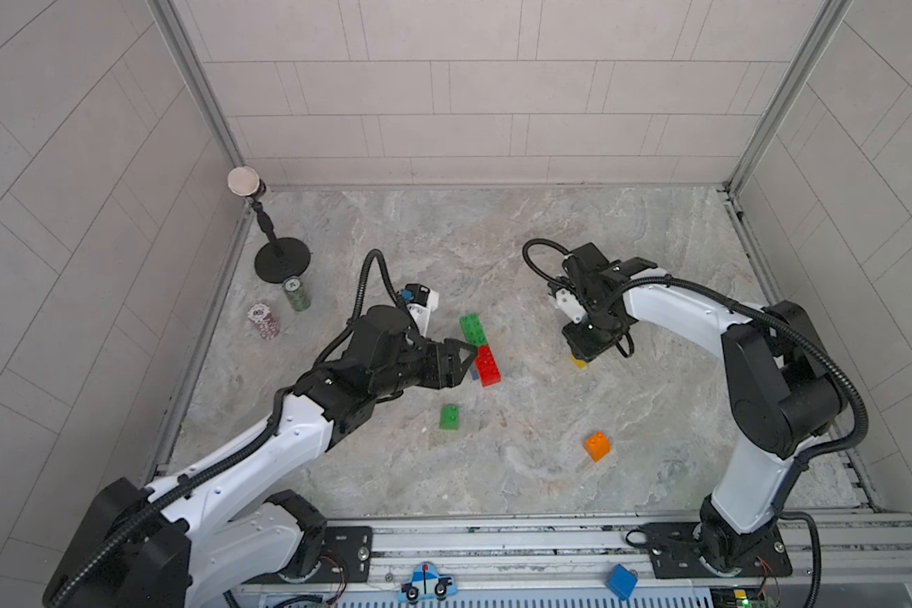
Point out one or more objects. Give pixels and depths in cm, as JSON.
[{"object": "blue cube on rail", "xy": [622, 581], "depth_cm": 69.5}, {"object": "pink white small cup", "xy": [267, 325], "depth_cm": 92.0}, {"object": "orange square lego brick", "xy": [599, 446], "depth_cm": 82.3}, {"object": "small green lego brick", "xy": [449, 418], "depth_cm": 84.8}, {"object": "black microphone stand", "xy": [282, 261], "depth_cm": 104.8}, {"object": "green can", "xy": [295, 289], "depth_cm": 95.2}]
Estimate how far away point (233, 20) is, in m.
0.937
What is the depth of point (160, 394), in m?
0.914
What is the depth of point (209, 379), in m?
0.904
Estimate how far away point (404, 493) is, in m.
0.792
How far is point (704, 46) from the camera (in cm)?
98.1
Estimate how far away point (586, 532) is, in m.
0.765
